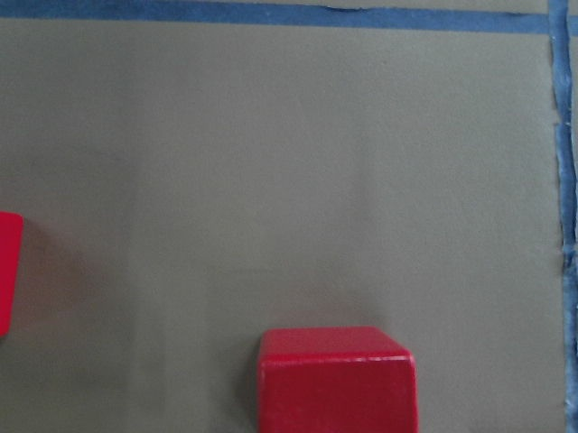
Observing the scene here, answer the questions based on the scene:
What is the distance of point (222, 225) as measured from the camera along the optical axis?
18.1 cm

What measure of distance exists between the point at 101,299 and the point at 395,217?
0.428 feet

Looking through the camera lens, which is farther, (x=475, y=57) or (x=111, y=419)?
(x=475, y=57)

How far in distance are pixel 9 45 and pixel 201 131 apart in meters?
0.09

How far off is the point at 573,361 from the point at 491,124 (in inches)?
4.36

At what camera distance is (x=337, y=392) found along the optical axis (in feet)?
0.42

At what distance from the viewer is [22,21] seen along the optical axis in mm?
184

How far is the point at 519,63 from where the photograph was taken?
19.4cm

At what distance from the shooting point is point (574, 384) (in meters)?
0.18

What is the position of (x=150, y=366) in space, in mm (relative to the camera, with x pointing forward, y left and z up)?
(175, 58, -62)

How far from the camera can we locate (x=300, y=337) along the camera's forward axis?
0.16 metres

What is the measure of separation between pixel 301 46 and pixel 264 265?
10.0 centimetres

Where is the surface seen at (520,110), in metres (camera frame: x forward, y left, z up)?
(0.192, -0.106, 0.050)

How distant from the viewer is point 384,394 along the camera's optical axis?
12.9 centimetres

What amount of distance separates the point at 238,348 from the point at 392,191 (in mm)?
95

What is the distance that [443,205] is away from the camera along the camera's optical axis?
7.36 inches

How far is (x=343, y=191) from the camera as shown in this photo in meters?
0.18

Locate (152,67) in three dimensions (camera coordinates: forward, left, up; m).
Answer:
(0.185, 0.061, 0.067)
